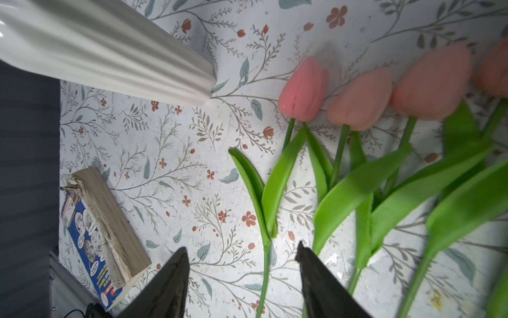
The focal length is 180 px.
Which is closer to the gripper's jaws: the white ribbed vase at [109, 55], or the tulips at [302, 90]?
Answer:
tulips
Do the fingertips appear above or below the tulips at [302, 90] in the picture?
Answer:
below
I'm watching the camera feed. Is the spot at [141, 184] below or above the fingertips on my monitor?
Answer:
above
